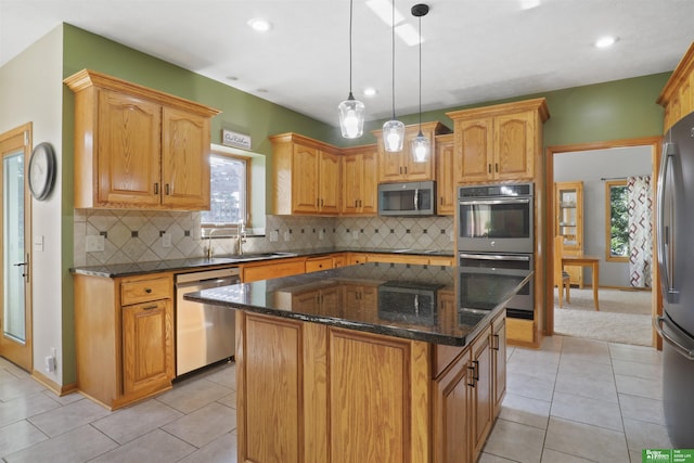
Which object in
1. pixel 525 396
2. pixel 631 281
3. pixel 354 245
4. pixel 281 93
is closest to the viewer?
pixel 525 396

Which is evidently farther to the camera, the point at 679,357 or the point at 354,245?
the point at 354,245

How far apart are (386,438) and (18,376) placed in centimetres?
328

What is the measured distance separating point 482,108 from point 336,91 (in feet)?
5.13

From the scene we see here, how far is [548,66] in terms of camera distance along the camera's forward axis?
3.58 m

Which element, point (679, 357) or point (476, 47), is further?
point (476, 47)

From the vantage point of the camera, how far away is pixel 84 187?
2705 millimetres

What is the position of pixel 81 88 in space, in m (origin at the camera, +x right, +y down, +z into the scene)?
(-1.88, -1.01, 2.70)

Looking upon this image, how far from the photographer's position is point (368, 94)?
4352 millimetres

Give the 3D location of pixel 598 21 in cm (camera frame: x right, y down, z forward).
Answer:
(182, -153, 277)

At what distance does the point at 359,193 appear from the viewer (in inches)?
205

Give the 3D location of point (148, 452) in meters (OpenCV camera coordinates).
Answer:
(-1.08, 1.20, 2.08)

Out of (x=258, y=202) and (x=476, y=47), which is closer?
(x=476, y=47)

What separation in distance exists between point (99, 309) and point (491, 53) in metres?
3.67

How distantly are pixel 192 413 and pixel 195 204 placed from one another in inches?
65.6

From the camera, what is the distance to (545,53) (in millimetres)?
3297

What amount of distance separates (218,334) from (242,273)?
550 mm

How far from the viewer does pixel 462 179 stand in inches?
161

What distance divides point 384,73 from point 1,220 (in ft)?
12.6

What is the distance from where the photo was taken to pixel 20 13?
263cm

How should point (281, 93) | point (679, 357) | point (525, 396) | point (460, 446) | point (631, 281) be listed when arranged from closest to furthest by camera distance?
point (460, 446), point (679, 357), point (525, 396), point (281, 93), point (631, 281)

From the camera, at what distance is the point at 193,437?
2.22 m

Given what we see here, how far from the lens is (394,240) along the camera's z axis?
524 cm
